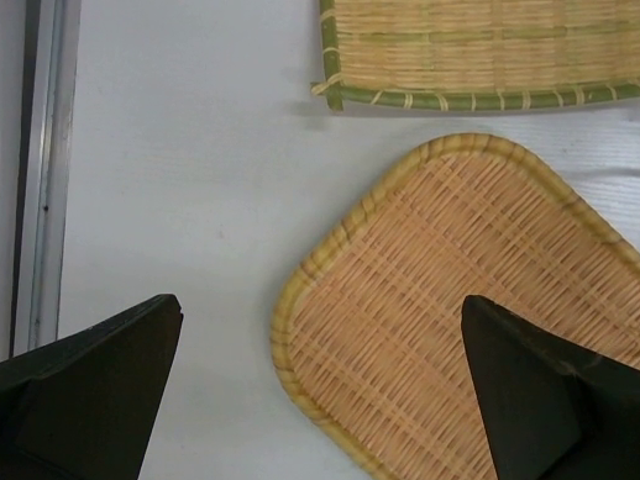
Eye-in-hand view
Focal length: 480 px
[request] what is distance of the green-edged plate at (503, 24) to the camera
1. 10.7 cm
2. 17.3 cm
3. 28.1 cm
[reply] 3
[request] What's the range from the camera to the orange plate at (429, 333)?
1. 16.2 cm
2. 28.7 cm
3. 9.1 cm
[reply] 2
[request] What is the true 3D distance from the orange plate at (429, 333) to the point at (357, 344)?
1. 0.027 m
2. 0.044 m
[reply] 2
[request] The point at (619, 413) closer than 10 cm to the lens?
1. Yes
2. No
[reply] 1
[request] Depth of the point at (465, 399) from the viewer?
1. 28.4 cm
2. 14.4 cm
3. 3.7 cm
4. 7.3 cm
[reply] 1
